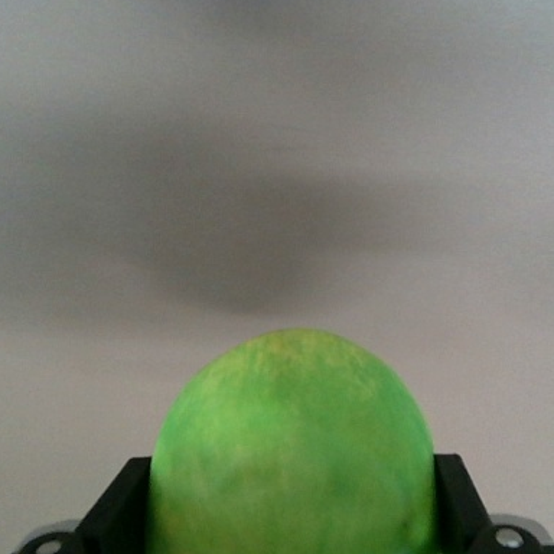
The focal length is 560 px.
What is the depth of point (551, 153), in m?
0.274
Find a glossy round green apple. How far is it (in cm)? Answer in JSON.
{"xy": [292, 475], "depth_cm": 12.2}
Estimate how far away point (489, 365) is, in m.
0.347
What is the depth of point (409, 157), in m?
0.280
